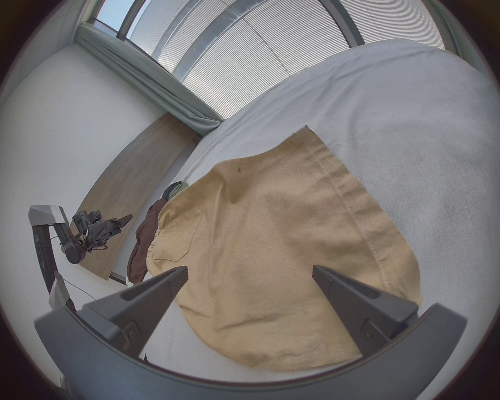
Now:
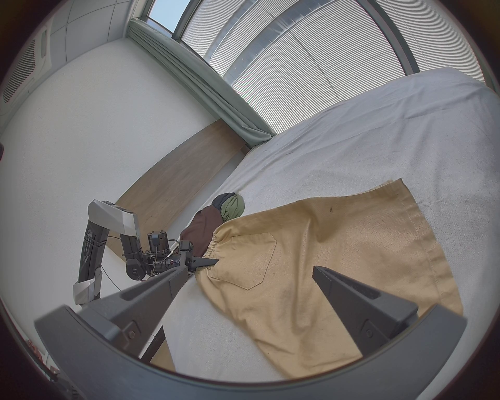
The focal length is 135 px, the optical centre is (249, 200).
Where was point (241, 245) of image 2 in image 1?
[178, 225]
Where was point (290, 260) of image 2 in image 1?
[210, 226]
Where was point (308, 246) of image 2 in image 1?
[220, 208]
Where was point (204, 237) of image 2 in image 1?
[154, 229]
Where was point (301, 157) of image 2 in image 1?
[237, 135]
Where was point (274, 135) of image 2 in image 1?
[223, 121]
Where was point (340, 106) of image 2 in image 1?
[281, 84]
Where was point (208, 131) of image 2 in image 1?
[156, 126]
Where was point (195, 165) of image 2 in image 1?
[146, 163]
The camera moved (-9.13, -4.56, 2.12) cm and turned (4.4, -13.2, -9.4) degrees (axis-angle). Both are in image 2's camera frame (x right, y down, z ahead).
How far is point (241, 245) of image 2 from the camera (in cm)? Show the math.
In image 1: (178, 225)
Lens distortion: too large to triangulate
Depth ≈ 31.5 cm
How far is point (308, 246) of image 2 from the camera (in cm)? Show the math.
In image 1: (220, 208)
Lens distortion: too large to triangulate
Depth ≈ 19.3 cm
